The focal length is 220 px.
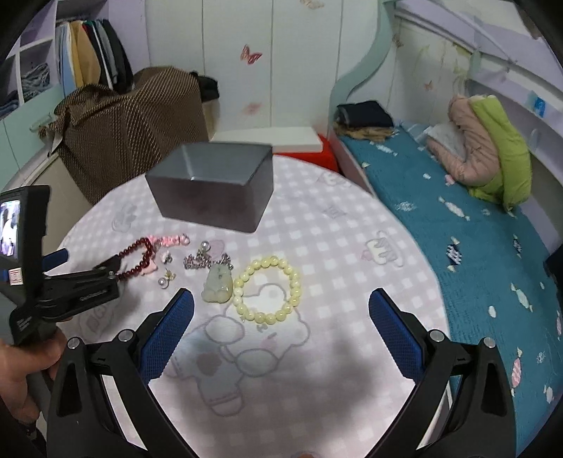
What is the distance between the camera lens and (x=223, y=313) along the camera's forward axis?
18.4 centimetres

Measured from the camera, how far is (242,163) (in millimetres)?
230

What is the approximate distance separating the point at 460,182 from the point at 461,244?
0.485 meters

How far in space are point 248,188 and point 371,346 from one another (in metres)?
0.186

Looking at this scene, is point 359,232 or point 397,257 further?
point 359,232

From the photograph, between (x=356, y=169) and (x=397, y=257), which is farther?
(x=356, y=169)

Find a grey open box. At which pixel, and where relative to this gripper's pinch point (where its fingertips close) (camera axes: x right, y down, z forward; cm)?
(215, 183), offset (-6.7, -8.2, 7.8)

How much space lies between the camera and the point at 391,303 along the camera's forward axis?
8.6cm

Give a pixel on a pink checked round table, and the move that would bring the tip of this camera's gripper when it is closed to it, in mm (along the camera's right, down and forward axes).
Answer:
[334,247], offset (58, -17, 106)

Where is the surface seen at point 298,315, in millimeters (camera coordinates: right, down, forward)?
(16, 76, 182)

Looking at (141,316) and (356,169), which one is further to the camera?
(356,169)

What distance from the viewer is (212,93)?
973mm

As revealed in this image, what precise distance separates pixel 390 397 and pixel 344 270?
5.34 inches

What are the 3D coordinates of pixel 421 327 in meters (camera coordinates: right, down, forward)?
(0.057, 0.040, 0.068)

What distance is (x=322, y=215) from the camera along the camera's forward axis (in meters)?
0.271

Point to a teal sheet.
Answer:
(474, 247)

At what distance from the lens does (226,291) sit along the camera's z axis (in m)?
0.195

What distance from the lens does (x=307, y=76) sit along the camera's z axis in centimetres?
107.0

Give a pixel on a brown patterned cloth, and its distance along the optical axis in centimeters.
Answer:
(134, 130), 50.8 centimeters

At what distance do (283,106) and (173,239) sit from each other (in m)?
1.258

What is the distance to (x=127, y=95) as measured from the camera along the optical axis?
17.77 inches
